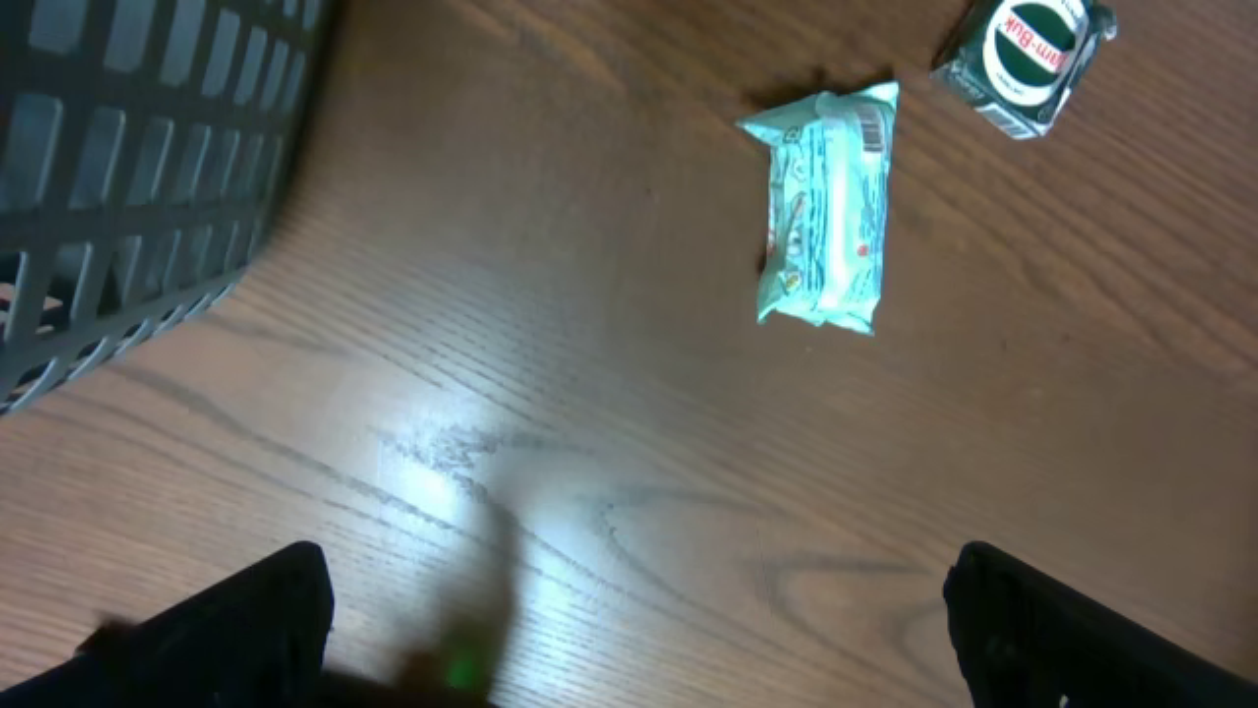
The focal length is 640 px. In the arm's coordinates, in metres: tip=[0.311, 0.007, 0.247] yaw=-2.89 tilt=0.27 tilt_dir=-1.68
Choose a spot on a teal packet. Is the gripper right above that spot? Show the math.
Teal packet: pixel (828, 134)
Where the gripper would land: (585, 322)
Gap right in the picture ≈ 0.113 m
Gap up in the picture ≈ 0.096 m
Picture right, in the arm's axes = (cos(yaw), sin(yaw)) = (cos(-2.89), sin(-2.89)) = (-0.969, -0.249)
Picture up, in the arm's axes = (-sin(yaw), cos(yaw)) = (0.249, -0.969)
Move = gap right × picture right + gap up × picture up = 0.113 × (-0.969, -0.249) + 0.096 × (0.249, -0.969) = (-0.086, -0.121) m
Target = tip + move = (0.311, 0.007) + (-0.086, -0.121) = (0.225, -0.114) m
Distance to move = √((-0.086)² + (-0.121)²) = 0.148 m
Lined up (within 0.02 m)? 0.148 ≥ 0.02, so no
